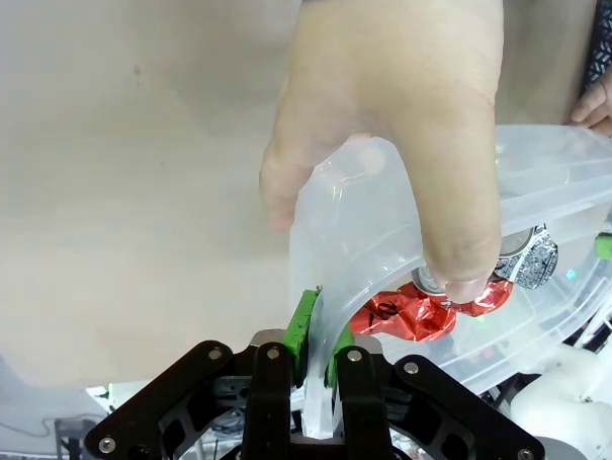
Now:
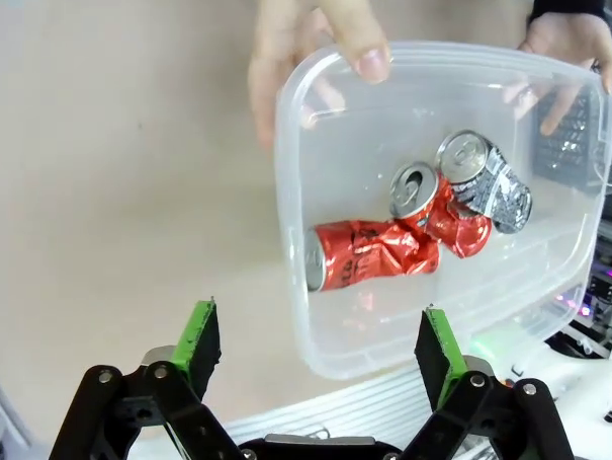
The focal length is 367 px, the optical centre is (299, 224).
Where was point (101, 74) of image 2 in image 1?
[87, 6]
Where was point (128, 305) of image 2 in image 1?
[119, 266]
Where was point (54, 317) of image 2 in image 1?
[38, 277]
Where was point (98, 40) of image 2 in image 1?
out of view
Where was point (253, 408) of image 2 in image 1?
hidden
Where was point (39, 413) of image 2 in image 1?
[28, 364]
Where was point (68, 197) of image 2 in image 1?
[48, 153]
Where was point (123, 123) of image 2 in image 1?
[114, 67]
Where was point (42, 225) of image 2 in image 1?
[21, 184]
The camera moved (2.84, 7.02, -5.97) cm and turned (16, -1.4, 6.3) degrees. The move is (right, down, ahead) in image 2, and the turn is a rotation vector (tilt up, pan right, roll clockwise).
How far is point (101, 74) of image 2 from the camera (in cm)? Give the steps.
Match in image 1: (87, 6)
Lens distortion: too large to triangulate
Estimated depth ≈ 32.6 cm
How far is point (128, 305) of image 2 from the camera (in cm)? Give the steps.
Match in image 1: (119, 266)
Lens distortion: too large to triangulate
Estimated depth ≈ 40.4 cm
